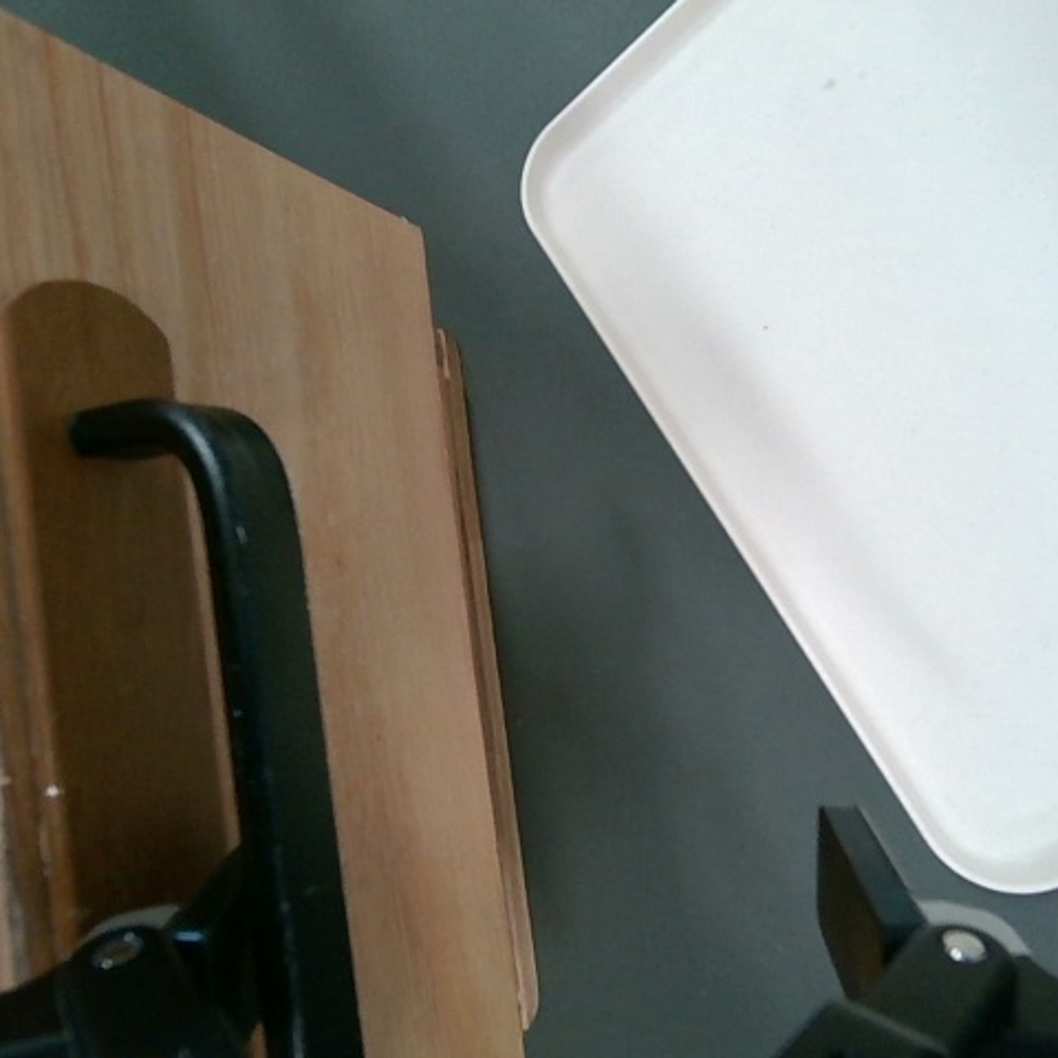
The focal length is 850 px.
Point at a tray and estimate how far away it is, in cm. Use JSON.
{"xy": [942, 281], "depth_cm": 33.6}
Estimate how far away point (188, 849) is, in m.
0.144
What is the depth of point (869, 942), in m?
0.108
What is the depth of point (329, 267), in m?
0.209
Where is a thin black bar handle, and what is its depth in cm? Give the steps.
Position in the image: (232, 463)
Opposite edges: (160, 401), (356, 1007)
Apparent size = sqrt((356 - 160)**2 + (1007 - 401)**2) = 637 px
Actual size ~ 9.4 cm
Distance from the camera = focal length * actual size / apparent size = 850 * 9.4 / 637 = 12.5 cm
